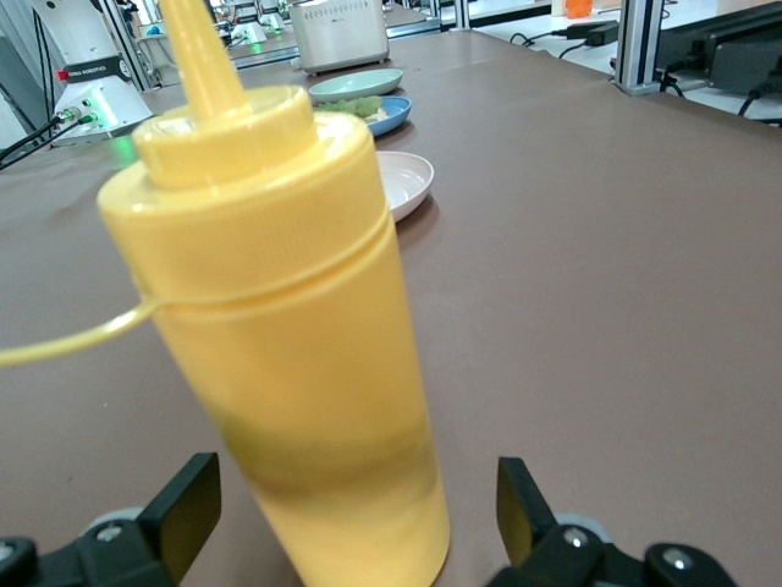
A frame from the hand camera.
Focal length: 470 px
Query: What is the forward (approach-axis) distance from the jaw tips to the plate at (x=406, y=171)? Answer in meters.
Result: The plate at (x=406, y=171): 0.37 meters.
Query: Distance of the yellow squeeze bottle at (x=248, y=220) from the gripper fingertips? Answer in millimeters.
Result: My estimate: 110 millimeters.
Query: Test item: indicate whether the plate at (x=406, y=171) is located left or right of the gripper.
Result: Looks like right.
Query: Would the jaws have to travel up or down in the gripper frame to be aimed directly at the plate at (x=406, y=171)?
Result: The gripper should go up.
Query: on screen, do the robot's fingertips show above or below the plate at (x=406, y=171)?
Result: In the frame, the robot's fingertips are below the plate at (x=406, y=171).
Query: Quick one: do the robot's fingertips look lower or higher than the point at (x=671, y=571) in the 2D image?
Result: In the 2D image, the robot's fingertips appear higher than the point at (x=671, y=571).
